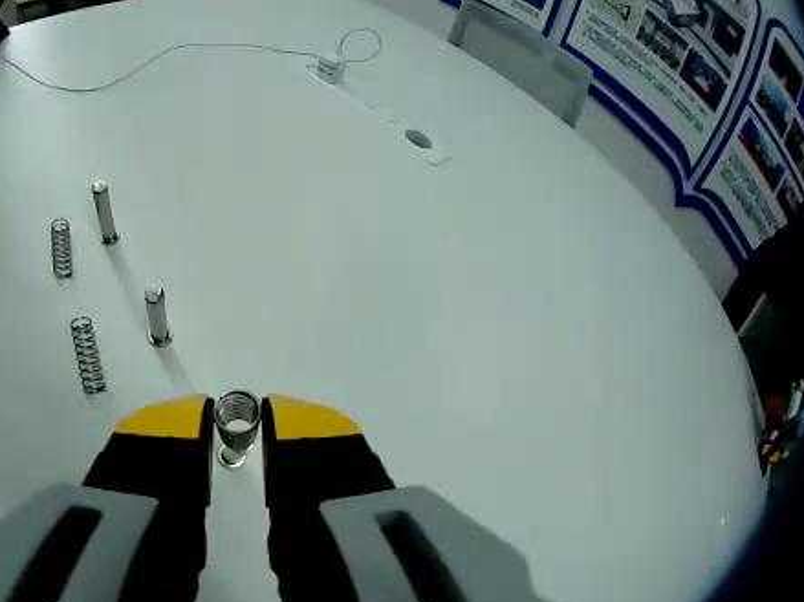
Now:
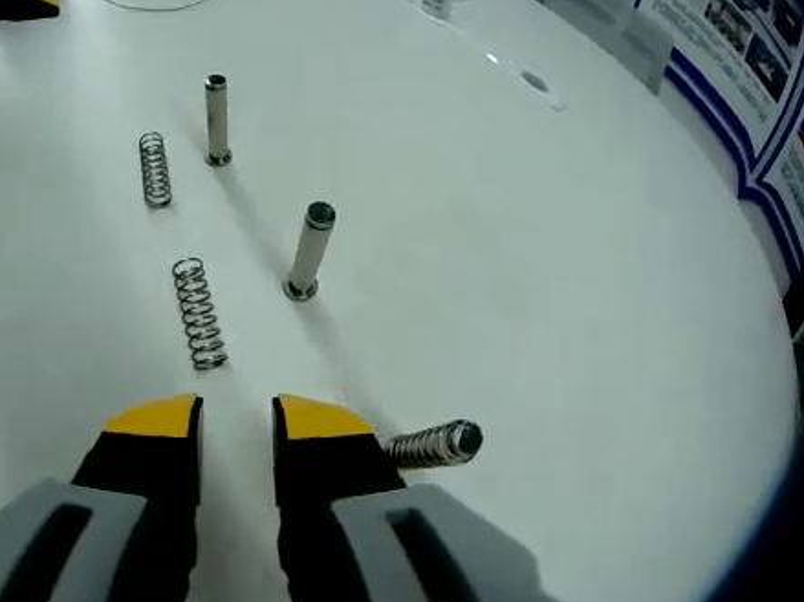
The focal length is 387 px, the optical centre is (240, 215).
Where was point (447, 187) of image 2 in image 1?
[295, 254]
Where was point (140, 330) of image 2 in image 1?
[51, 366]
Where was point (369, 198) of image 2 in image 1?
[222, 268]
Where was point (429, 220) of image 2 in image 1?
[272, 283]
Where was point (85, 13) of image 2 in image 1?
[16, 94]
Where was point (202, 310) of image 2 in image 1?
[90, 353]
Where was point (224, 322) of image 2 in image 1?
[105, 363]
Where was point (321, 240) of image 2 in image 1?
[160, 309]
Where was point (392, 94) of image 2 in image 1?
[263, 171]
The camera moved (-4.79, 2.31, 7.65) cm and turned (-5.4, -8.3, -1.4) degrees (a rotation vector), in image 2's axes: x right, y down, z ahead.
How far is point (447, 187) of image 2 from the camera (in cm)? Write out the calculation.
In image 1: (295, 254)
Lens distortion: too large to triangulate
Depth by eye ≈ 23.1 cm
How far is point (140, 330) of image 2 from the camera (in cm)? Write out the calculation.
In image 1: (51, 366)
Lens distortion: too large to triangulate
Depth by eye ≈ 17.0 cm
